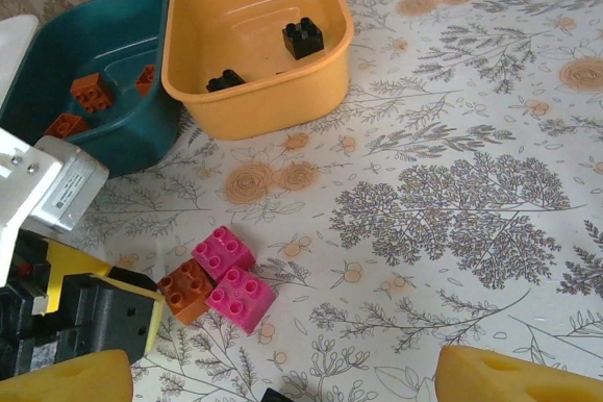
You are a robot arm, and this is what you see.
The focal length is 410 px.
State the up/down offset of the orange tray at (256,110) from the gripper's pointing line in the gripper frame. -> 0.7 cm up
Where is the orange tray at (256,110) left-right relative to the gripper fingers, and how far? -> 1.7 cm to the left
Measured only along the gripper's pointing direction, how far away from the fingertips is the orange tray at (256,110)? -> 26.9 cm
